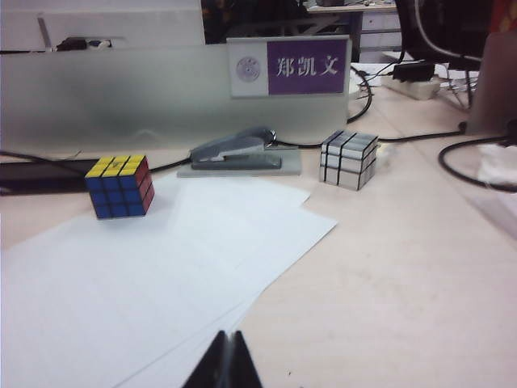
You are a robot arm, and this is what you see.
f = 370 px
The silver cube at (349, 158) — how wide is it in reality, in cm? about 7.7 centimeters
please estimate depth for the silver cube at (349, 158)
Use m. about 0.464 meters
